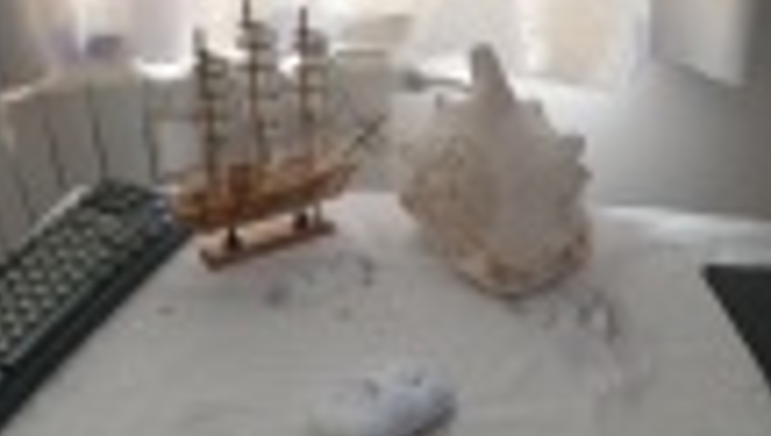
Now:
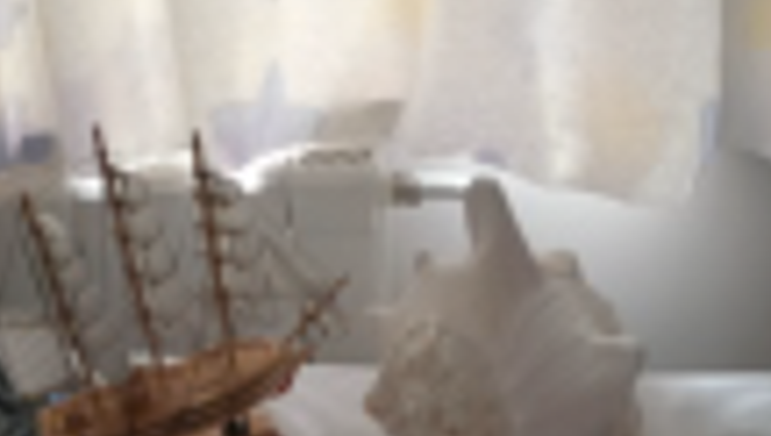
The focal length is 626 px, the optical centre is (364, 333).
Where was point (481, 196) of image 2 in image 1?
[479, 55]
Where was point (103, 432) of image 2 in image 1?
[218, 204]
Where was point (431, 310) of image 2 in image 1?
[448, 128]
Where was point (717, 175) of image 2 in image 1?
[654, 81]
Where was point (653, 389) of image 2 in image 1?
[598, 213]
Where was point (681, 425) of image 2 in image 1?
[620, 233]
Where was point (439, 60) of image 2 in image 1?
out of view
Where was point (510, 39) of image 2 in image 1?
out of view
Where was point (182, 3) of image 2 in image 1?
out of view
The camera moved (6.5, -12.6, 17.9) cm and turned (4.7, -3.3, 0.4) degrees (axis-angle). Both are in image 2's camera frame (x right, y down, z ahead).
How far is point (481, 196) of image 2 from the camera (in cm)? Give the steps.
Same point in image 1: (479, 55)
Lens distortion: too large to triangulate
Estimated depth ≈ 32.8 cm
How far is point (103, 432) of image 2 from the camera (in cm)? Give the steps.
Same point in image 1: (218, 204)
Lens distortion: too large to triangulate
Estimated depth ≈ 35.5 cm
